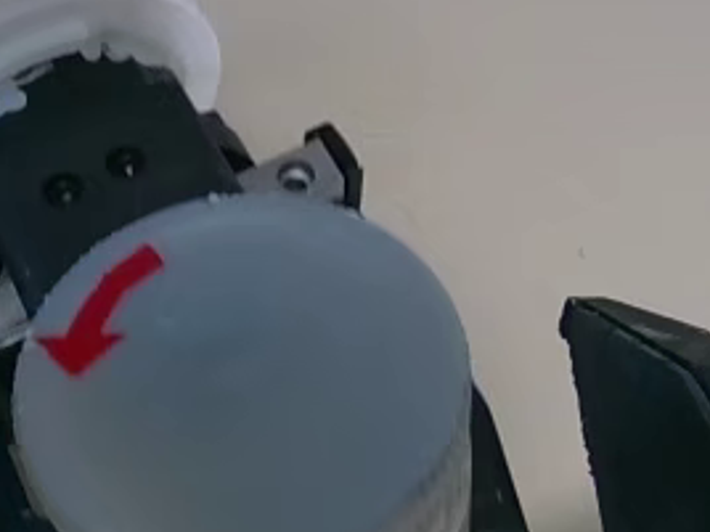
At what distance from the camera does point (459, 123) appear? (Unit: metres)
roughly 0.385 m
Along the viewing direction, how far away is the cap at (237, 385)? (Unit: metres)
roughly 0.123 m
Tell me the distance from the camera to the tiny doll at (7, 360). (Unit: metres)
This image doesn't seem to have a tiny doll in it.
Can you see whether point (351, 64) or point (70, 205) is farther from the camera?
point (351, 64)
